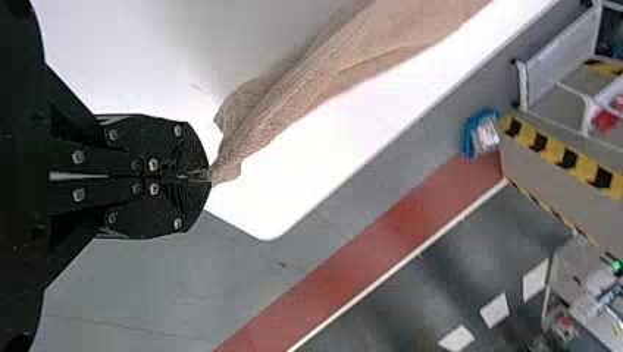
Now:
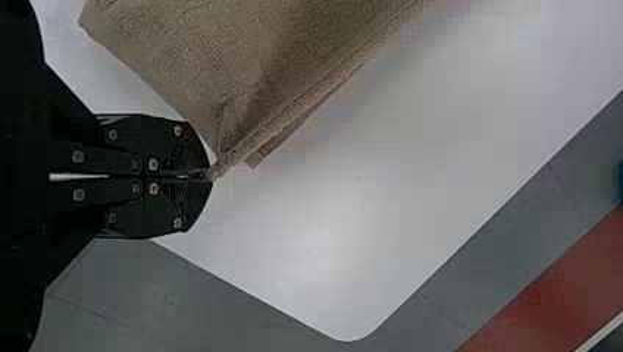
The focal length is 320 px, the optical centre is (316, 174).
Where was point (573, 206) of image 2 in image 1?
[432, 148]
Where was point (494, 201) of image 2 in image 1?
[359, 162]
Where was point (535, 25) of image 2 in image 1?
[389, 69]
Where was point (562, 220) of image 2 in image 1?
[423, 159]
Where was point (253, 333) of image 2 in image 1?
[170, 245]
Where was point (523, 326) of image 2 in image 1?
[386, 235]
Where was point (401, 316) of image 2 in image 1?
[298, 229]
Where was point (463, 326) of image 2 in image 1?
[344, 236]
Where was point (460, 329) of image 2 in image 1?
[341, 238]
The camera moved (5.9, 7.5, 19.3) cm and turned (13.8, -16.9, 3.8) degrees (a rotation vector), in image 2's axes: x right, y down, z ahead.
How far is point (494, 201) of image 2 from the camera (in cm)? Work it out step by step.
In image 1: (359, 162)
Lens distortion: small
Without the rotation = (359, 162) rotated by (-13.8, 16.9, -3.8) degrees = (466, 236)
Disparity in y = 236 − 201 = 35 px
Pixels from centre = 236 − 174 = 62 px
Depth = (focal length × move down − pixels from centre × move ahead) ÷ disparity = (320 × 7.5 − 62 × 19.3) ÷ 35 = (2400 − 1196.6) ÷ 35 = 1203.4 ÷ 35 = 34.4 cm
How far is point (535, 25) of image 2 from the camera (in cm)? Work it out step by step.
In image 1: (389, 69)
Lens distortion: small
Without the rotation = (389, 69) rotated by (-13.8, 16.9, -3.8) degrees = (487, 135)
Disparity in y = 135 − 25 = 110 px
Pixels from centre = 135 − 174 = -39 px
Depth = (focal length × move down − pixels from centre × move ahead) ÷ disparity = (320 × 7.5 − (-39) × 19.3) ÷ 110 = (2400 − (-752.7)) ÷ 110 = 3152.7 ÷ 110 = 28.7 cm
